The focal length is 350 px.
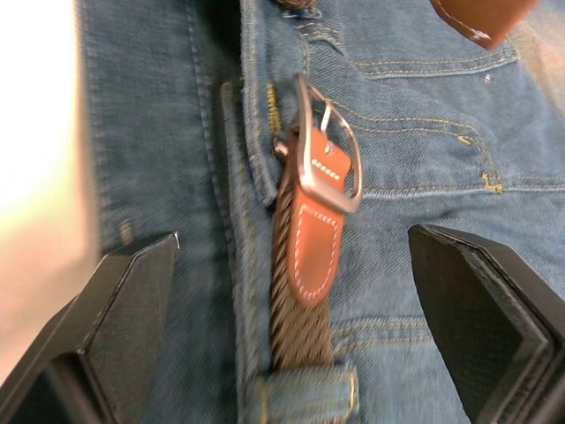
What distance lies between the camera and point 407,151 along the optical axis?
0.574 ft

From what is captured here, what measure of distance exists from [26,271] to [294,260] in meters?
0.079

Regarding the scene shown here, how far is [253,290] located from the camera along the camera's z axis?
10.4 cm

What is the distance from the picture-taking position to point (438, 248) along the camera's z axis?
85 millimetres

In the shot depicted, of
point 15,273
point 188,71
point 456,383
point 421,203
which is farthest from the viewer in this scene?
point 421,203

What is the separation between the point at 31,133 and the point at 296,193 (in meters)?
0.088

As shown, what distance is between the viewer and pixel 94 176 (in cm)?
11.2

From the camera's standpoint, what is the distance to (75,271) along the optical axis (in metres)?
0.106

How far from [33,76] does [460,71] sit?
9.20 inches

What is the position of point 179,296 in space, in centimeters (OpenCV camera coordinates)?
(-3.2, 2.7, 11.0)

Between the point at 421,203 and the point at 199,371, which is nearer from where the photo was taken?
the point at 199,371

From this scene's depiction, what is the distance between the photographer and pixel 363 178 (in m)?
0.152

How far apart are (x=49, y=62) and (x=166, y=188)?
6.0 cm

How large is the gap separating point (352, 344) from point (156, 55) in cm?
13.3

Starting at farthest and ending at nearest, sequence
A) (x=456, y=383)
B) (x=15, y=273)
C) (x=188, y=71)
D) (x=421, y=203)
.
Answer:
(x=421, y=203), (x=188, y=71), (x=15, y=273), (x=456, y=383)

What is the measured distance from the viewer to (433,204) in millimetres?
174

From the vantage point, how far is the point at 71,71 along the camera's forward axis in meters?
0.121

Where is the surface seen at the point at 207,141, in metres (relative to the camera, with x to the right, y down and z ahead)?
(-0.027, -0.024, 0.126)

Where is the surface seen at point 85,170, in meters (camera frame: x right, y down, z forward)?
(-0.065, -0.013, 0.114)

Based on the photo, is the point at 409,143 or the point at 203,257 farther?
the point at 409,143

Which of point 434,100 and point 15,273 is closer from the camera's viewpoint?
point 15,273

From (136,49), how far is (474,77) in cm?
21.5

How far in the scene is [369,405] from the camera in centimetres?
13.3
